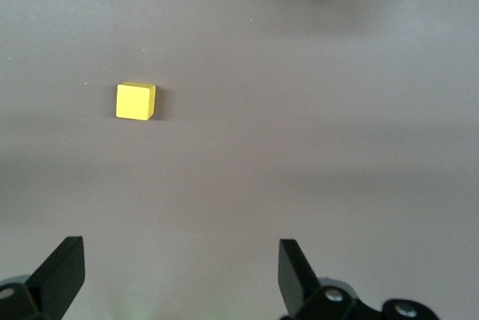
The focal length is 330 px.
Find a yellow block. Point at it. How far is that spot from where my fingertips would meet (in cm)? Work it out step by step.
Where the fingertips would meet: pixel (184, 247), depth ≈ 16.4 cm
Yellow block: pixel (136, 101), depth ≈ 49.5 cm
Ahead = object depth - fingertip depth = 49.5 - 16.4 = 33.1 cm
Right of the fingertips ≈ -9.4 cm
Down from the fingertips ≈ -9.7 cm
Total distance = √(ahead² + right² + down²) = √(33.1² + (-9.4)² + (-9.7)²) = 35.7 cm
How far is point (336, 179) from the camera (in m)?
0.56
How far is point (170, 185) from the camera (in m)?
0.58
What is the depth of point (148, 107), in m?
0.50
